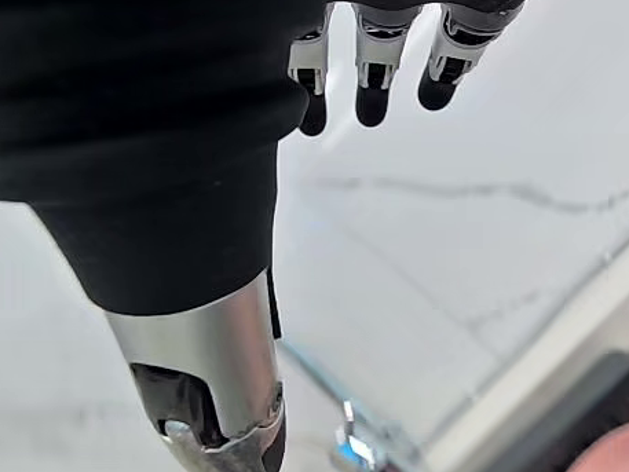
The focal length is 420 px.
Input: is point (153, 390) closer than 0.18 metres to the camera
(a) No
(b) Yes
Output: (b) Yes
Input: is point (88, 278) closer than 0.03 metres to the camera
(a) No
(b) Yes
Output: (a) No
Input: is point (379, 397) closer than 1 metre to the camera
(a) No
(b) Yes
Output: (b) Yes
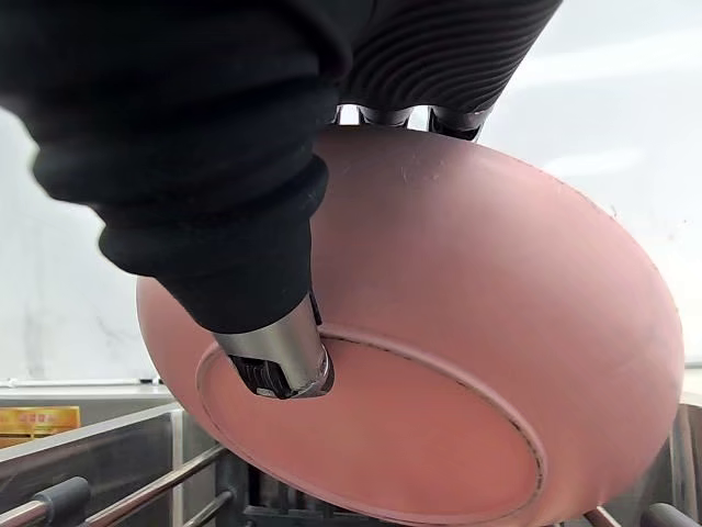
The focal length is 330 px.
Input: is point (474, 220) closer than 0.11 metres to the camera
(a) No
(b) Yes
Output: (b) Yes
Input: is point (372, 298) closer than 0.1 metres to the camera
(a) Yes
(b) No
Output: (a) Yes
Input: is point (361, 348) closer than 0.07 metres to the camera
(a) No
(b) Yes
Output: (a) No
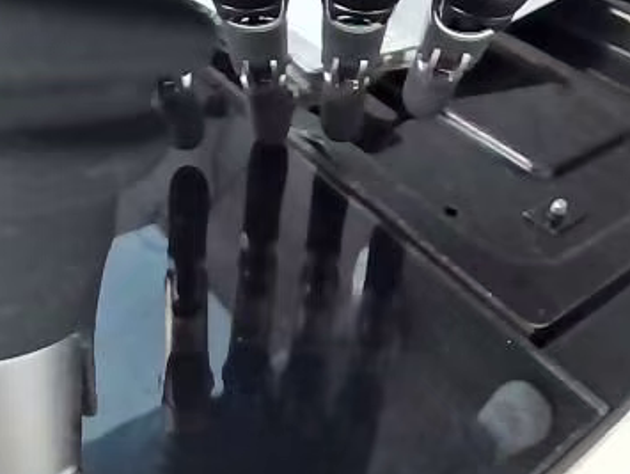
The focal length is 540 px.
Input: is point (103, 299) closer than 0.2 metres to the camera
(a) No
(b) Yes
Output: (b) Yes
Input: is point (139, 325) closer than 0.07 metres to the camera
(a) Yes
(b) No
Output: (b) No
Input: is point (39, 409) closer than 0.13 metres to the camera
(a) Yes
(b) No
Output: (a) Yes
